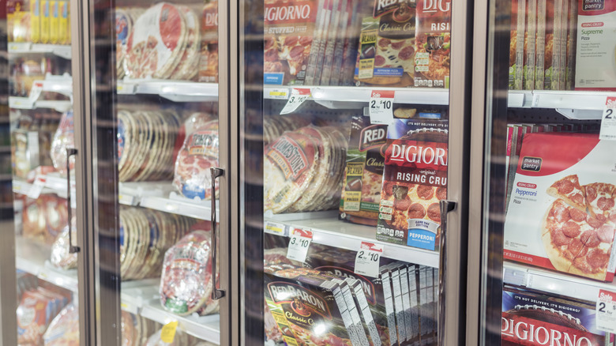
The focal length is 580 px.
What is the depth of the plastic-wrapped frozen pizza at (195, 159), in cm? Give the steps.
Endpoints: (212, 120), (190, 198)
Physical size: about 32.6 cm
Apparent size = sqrt((212 - 190)^2 + (198 - 120)^2) = 81 px
Distance = focal length * physical size / apparent size = 580 * 32.6 / 81 = 233.4 cm
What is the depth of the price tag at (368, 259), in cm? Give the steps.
Endpoints: (371, 242), (365, 276)
Physical size: about 9.9 cm
Apparent size = sqrt((371 - 365)^2 + (276 - 242)^2) = 35 px
Distance = focal length * physical size / apparent size = 580 * 9.9 / 35 = 164.1 cm
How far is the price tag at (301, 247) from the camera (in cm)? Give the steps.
Endpoints: (303, 228), (297, 261)
Physical size: about 10.6 cm
Apparent size = sqrt((303 - 297)^2 + (261 - 228)^2) = 34 px
Distance = focal length * physical size / apparent size = 580 * 10.6 / 34 = 180.8 cm
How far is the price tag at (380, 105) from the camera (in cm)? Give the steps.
Endpoints: (381, 90), (381, 124)
Physical size: about 9.6 cm
Apparent size = 124 - 90 = 34 px
Distance = focal length * physical size / apparent size = 580 * 9.6 / 34 = 163.8 cm
